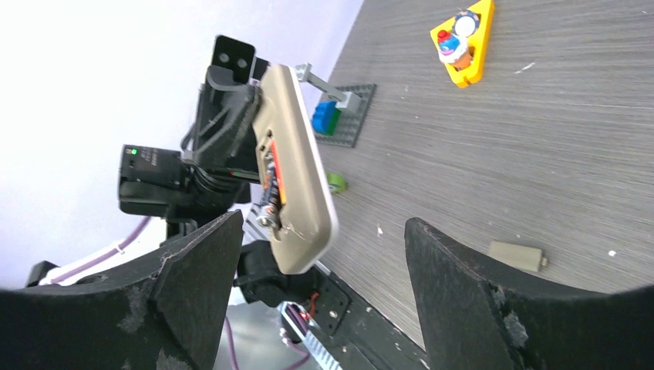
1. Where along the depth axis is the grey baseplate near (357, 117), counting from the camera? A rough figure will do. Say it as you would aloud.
Twenty-four inches
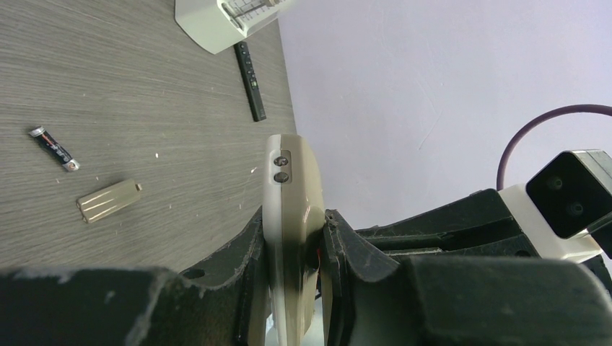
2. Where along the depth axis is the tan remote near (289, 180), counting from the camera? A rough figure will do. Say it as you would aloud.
Four inches
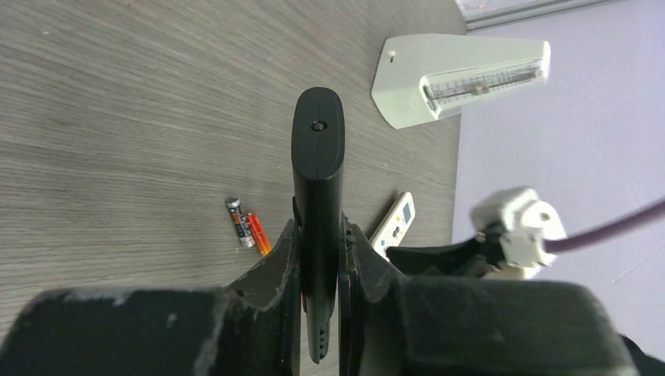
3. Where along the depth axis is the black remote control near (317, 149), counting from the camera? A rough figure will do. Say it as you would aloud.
Four inches
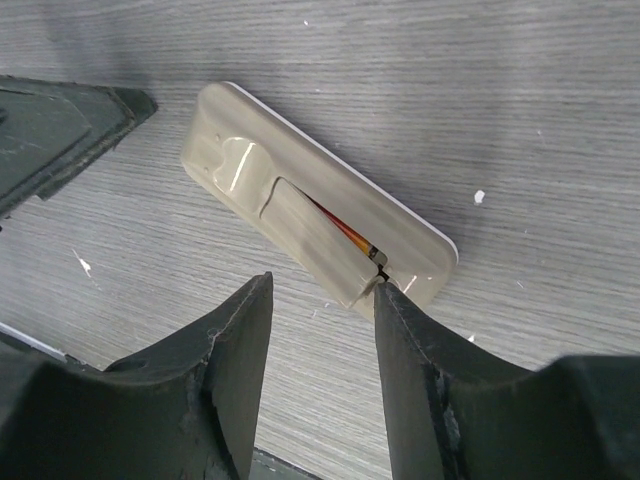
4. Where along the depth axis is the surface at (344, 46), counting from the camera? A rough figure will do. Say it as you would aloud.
Seven inches
